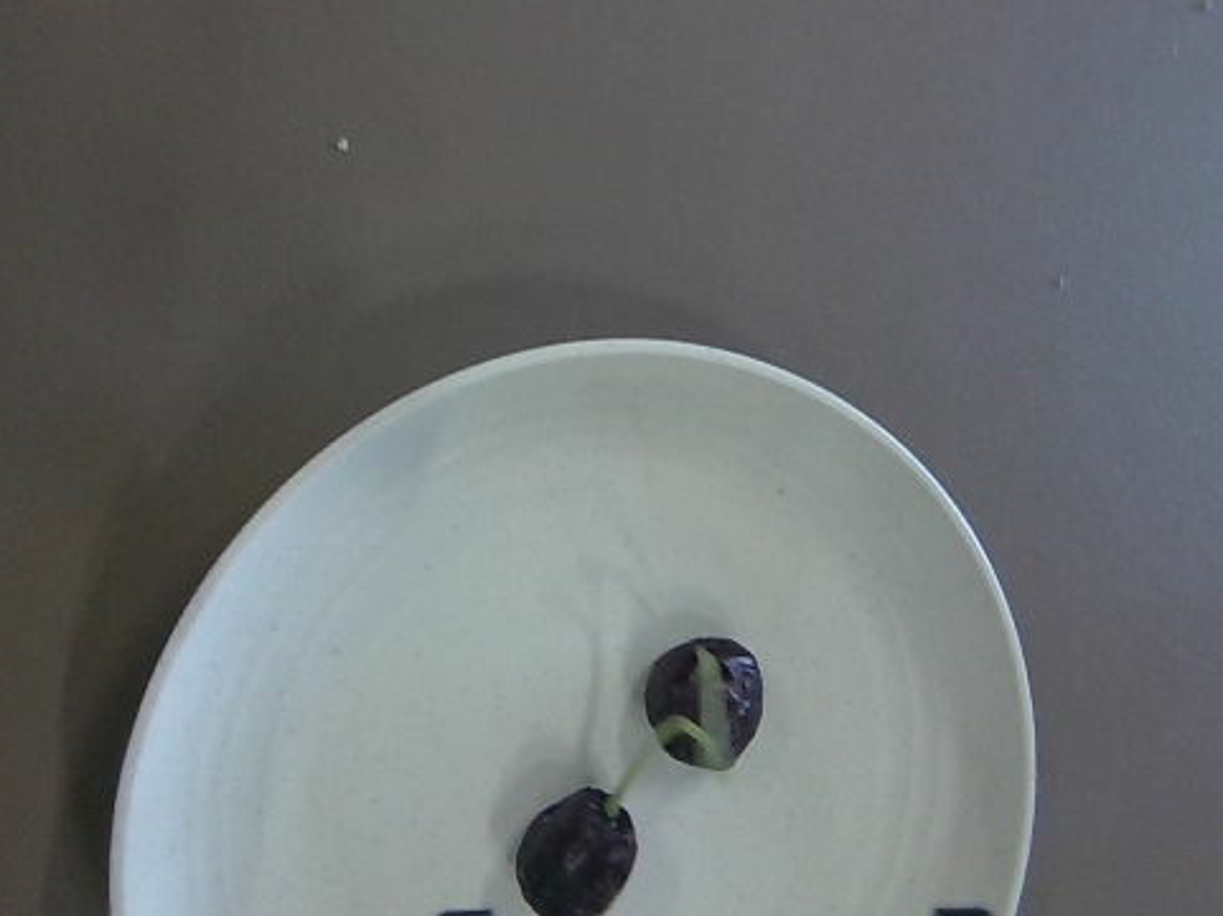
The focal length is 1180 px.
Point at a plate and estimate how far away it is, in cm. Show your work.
Pixel: (415, 650)
Edge pixels: (174, 638), (1015, 638)
Apparent span = 1015 - 174 = 841 px
Physical span ≈ 19.3 cm
Depth = focal length * physical span / apparent span = 1180 * 19.3 / 841 = 27.1 cm
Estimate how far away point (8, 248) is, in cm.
25.2
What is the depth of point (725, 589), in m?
0.286
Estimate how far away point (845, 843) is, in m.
0.290
